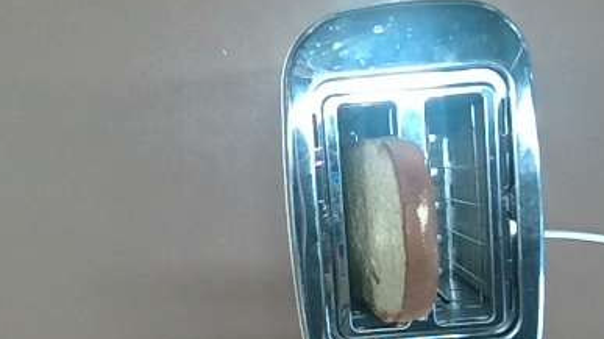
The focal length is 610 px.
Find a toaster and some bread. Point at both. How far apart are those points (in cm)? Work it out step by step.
Toaster: at (409, 30), depth: about 35.3 cm
Bread: at (390, 225), depth: about 32.9 cm
Gap in the image plane: about 11.6 cm
Depth gap = 35.3 - 32.9 = 2.4 cm
Total distance = sqrt(gap in the image plane^2 + depth gap^2) = sqrt(11.6^2 + 2.4^2) = 11.8 cm
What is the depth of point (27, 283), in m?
0.563
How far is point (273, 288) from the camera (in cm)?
56.0
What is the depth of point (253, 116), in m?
0.542
